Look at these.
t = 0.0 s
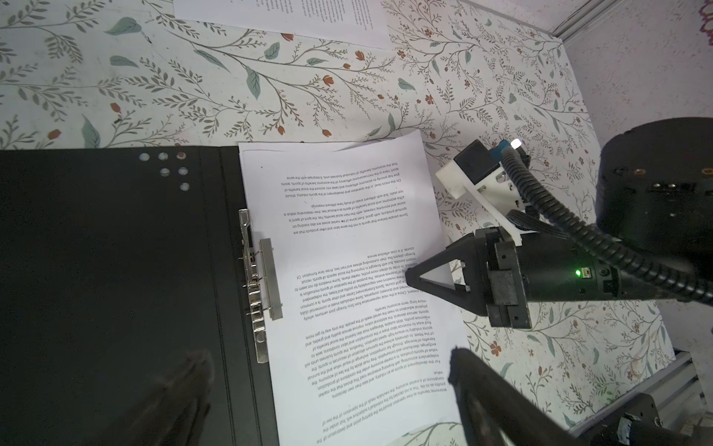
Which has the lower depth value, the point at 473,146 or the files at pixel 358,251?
point at 473,146
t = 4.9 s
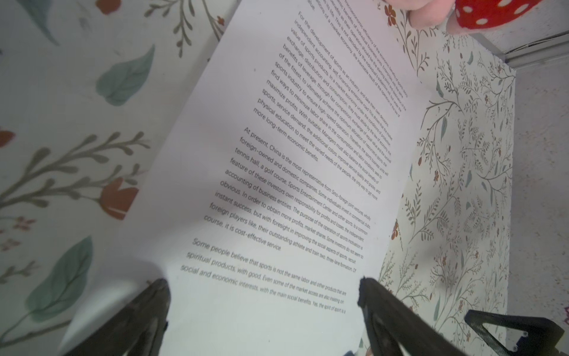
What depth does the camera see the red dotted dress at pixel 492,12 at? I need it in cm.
17.4
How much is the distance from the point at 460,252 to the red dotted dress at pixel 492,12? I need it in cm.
28.8
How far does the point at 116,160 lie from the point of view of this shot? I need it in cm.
8.7
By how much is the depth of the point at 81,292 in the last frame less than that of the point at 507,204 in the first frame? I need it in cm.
13.1
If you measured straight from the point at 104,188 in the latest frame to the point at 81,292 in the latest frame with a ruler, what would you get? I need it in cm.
4.1
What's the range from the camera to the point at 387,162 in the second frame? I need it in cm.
19.2
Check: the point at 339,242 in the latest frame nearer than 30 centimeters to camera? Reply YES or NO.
YES
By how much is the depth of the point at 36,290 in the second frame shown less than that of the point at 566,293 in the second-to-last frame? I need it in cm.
11.8
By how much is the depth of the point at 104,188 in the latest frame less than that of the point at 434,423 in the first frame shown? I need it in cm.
19.1
